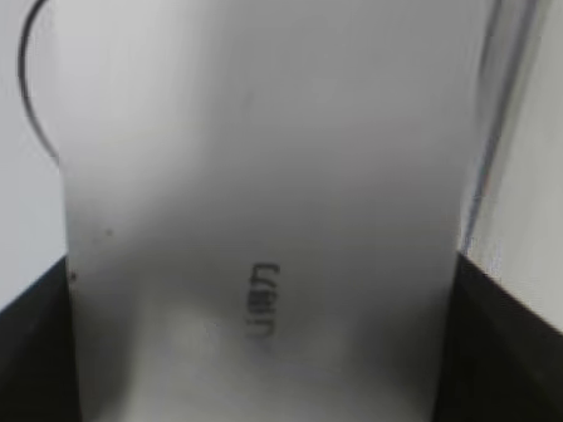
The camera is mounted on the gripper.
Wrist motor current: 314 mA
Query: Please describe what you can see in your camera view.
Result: A large, smooth grey object fills most of the blurry view, with a small dark marking on its lower half. Dark areas show at the bottom left and right, and a thin dark curved line runs down at the upper left. The surroundings are pale and lack clear detail.
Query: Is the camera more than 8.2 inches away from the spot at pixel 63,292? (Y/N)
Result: N.
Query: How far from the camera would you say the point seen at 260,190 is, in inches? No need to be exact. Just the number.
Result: 4
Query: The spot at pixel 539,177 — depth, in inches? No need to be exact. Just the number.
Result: 9
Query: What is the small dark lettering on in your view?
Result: On the large grey object
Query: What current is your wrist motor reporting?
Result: 314 mA
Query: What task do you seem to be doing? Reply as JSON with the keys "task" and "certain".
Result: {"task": "unclear; a large grey object is close to the camera, but no action can be made out", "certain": false}
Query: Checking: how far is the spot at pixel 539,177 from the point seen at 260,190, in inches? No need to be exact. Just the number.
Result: 7
